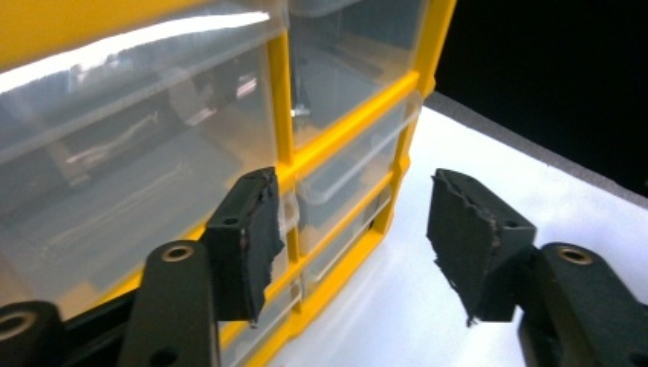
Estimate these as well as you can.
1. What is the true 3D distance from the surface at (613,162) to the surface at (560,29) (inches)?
Around 20.0 in.
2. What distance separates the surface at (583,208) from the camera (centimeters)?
Approximately 42.2 cm.
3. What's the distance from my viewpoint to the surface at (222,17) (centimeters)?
About 8.6 cm from the camera.
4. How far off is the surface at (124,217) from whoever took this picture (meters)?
Close to 0.110 m.
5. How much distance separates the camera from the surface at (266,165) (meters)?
0.150 m.
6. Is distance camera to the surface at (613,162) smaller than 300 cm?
yes
